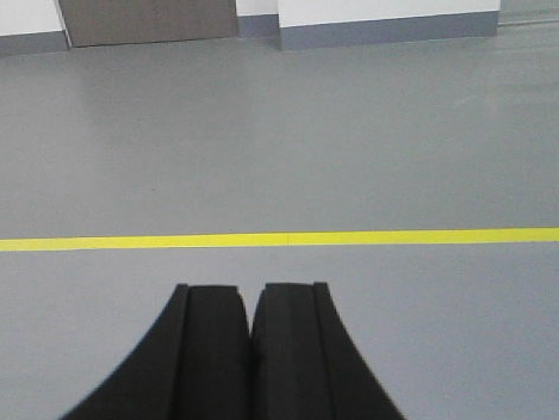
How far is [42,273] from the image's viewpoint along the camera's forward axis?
155.9cm

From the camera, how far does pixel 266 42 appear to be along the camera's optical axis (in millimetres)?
2857

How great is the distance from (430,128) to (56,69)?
1.863 metres

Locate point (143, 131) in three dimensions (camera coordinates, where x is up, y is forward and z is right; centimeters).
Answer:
(29.5, 220.2, -51.4)

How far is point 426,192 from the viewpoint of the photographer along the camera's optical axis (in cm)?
169.9

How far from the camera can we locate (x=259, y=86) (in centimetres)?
243.7

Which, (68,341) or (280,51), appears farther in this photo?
(280,51)

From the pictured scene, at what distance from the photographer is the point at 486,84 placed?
223.3 centimetres

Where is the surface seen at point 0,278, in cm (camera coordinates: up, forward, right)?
(-18.2, 156.1, -74.1)

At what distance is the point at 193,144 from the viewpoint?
207.2 centimetres

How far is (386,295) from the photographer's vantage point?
137.9 centimetres

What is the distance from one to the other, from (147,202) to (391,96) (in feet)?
3.352

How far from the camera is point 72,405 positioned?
120.9 cm

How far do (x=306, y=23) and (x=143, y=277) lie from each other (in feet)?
5.331

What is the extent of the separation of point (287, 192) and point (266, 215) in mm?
123

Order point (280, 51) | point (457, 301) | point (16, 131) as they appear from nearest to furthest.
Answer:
point (457, 301)
point (16, 131)
point (280, 51)

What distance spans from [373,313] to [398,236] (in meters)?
0.282

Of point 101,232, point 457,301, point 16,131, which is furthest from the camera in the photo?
point 16,131

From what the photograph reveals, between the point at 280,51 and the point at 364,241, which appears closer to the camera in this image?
the point at 364,241

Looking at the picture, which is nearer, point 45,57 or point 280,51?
point 280,51

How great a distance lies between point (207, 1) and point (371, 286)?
2.010 metres

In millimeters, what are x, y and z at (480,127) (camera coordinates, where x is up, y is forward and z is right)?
(275, 1978, 662)

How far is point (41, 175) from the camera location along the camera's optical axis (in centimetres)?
199.3
